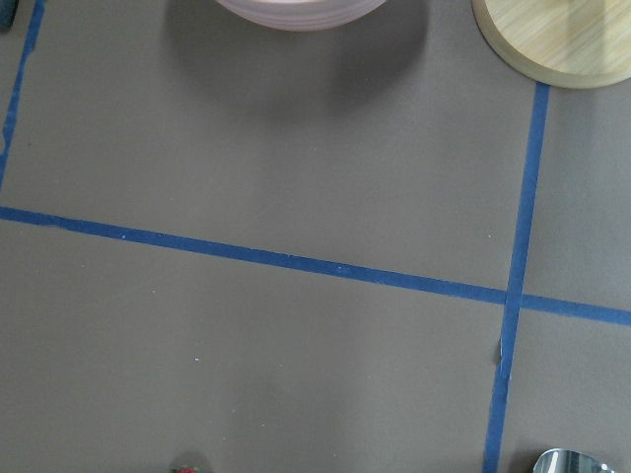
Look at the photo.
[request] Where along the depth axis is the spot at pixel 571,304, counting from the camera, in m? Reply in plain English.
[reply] The spot at pixel 571,304 sits about 0.319 m away.
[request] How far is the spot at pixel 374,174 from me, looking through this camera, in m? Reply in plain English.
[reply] It's roughly 0.337 m from the lens.
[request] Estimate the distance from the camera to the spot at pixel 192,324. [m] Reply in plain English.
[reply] 0.338 m, roughly.
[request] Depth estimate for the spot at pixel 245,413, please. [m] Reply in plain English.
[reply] 0.329 m.
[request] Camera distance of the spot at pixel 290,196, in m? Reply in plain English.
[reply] 0.340 m from the camera.
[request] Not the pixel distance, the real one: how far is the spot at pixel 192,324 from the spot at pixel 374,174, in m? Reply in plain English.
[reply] They're about 0.175 m apart.
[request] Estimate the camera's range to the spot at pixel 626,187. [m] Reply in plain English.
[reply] Estimated at 0.323 m.
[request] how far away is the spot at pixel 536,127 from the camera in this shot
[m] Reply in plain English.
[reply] Around 0.331 m.
